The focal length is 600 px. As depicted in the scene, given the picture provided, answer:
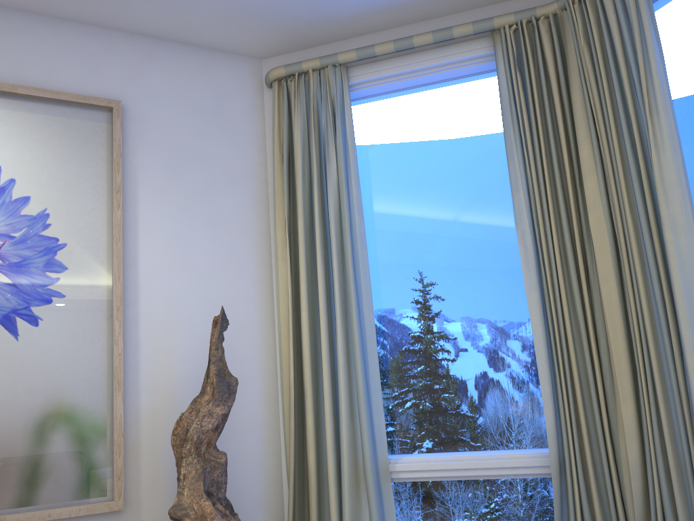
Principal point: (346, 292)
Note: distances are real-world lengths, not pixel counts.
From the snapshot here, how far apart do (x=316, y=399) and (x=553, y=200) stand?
1.12 meters

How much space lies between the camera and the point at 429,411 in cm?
224

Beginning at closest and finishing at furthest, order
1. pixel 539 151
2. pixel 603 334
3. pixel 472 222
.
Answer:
pixel 603 334
pixel 539 151
pixel 472 222

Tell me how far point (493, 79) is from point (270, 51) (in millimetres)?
933

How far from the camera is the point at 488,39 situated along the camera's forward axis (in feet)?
7.51

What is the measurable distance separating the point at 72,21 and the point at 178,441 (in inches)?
62.9

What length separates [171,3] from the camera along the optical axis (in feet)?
7.16

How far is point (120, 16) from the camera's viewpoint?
224cm

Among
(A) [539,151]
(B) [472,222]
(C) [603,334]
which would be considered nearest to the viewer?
(C) [603,334]

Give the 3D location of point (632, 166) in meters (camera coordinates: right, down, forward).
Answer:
(0.91, -0.40, 1.91)

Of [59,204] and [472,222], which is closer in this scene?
[59,204]

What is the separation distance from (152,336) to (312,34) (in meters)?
1.35

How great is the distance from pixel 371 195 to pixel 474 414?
0.95m

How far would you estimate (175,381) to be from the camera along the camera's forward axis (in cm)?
217

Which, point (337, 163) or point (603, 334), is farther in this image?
point (337, 163)

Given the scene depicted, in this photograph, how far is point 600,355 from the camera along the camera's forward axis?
78.7 inches

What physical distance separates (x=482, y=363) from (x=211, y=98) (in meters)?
1.50

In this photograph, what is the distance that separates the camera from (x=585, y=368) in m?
2.01

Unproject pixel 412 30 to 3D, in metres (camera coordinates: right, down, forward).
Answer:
(0.26, -1.05, 2.40)

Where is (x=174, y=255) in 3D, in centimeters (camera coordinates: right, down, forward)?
(-65, -14, 225)

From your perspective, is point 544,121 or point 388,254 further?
point 388,254

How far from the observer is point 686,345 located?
1.71 metres

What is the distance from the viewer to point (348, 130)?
93.2 inches
